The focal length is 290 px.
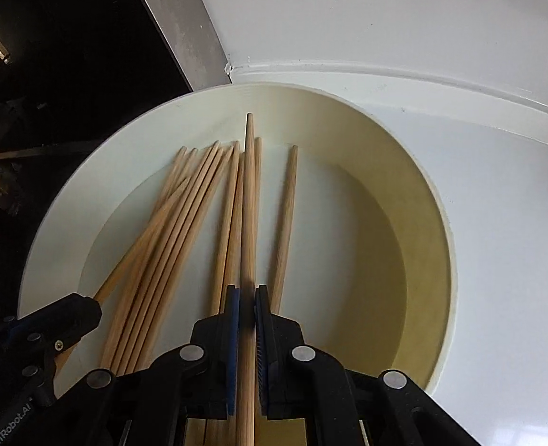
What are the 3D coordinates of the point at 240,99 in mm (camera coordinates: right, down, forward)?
(-25, -98, 218)

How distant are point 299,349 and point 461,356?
15.6cm

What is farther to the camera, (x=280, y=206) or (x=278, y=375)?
(x=280, y=206)

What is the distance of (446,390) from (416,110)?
259 millimetres

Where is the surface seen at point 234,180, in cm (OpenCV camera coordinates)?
(-3.1, -3.3, 22.8)

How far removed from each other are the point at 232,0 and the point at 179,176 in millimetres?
185

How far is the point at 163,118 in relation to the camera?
0.744ft

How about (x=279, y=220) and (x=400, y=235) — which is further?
(x=279, y=220)

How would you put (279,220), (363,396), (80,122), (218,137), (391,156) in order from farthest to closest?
(80,122) → (218,137) → (279,220) → (391,156) → (363,396)

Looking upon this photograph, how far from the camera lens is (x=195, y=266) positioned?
0.204m

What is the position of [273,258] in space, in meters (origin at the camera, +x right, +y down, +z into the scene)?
(0.000, 0.024, 0.195)

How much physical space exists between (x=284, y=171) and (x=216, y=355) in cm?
17.0

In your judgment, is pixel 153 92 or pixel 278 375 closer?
pixel 278 375

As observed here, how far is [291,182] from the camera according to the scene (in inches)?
8.65

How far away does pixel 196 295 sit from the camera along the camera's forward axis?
19.2 cm

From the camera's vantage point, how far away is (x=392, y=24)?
0.680ft

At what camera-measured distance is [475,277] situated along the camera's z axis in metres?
0.180

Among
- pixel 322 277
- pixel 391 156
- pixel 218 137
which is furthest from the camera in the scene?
pixel 218 137

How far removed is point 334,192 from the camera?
0.688ft

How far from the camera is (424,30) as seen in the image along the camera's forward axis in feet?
0.656

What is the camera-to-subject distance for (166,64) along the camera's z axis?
0.219 meters

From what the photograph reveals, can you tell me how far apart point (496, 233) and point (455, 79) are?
0.156 metres

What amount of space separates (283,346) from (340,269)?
0.347 ft
